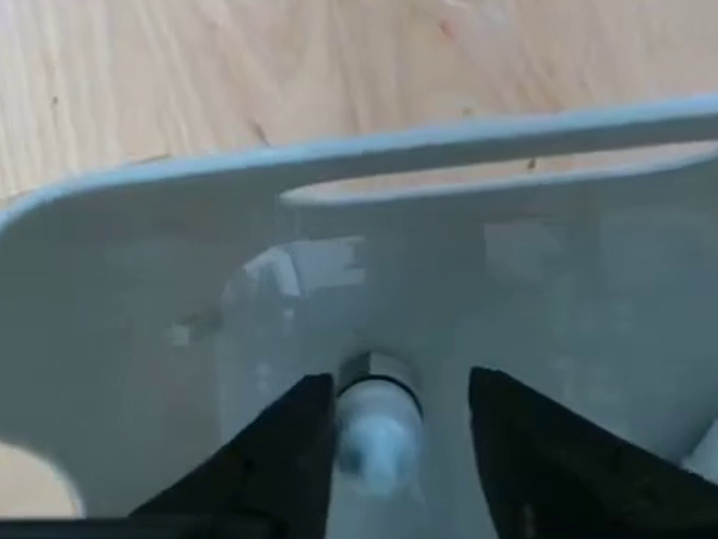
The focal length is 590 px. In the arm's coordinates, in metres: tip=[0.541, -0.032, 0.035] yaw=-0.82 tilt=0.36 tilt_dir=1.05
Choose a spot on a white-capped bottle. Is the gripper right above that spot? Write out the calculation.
White-capped bottle: at (377, 439)
Going straight down, the gripper lands at: (398, 377)
Offset right in the picture ≈ -0.003 m
Offset up in the picture ≈ -0.007 m
Picture right, in the arm's axes = (cos(yaw), sin(yaw)) = (cos(-0.82), sin(-0.82)) = (0.682, -0.731)
Picture up, in the arm's axes = (-sin(yaw), cos(yaw)) = (0.731, 0.682)
Move = offset right × picture right + offset up × picture up = -0.003 × (0.682, -0.731) + (-0.007) × (0.731, 0.682) = (-0.007, -0.003) m
Goal = tip + move = (0.541, -0.032) + (-0.007, -0.003) = (0.534, -0.035) m
Distance to move = √((-0.007)² + (-0.003)²) = 0.008 m
Lined up (within 0.02 m)? 0.008 < 0.02, so yes
